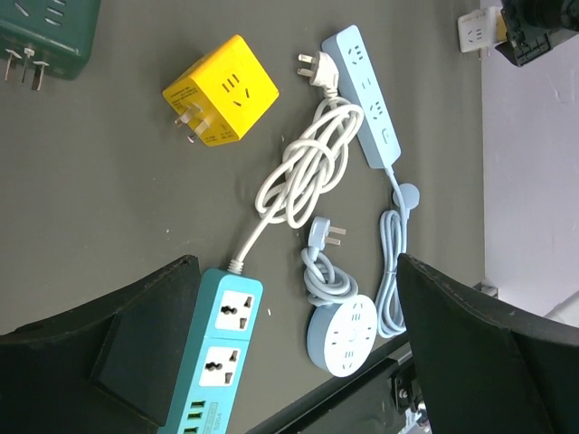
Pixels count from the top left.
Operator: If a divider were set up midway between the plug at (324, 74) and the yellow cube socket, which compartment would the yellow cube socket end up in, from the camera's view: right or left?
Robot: left
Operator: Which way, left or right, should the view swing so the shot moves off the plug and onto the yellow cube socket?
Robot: left
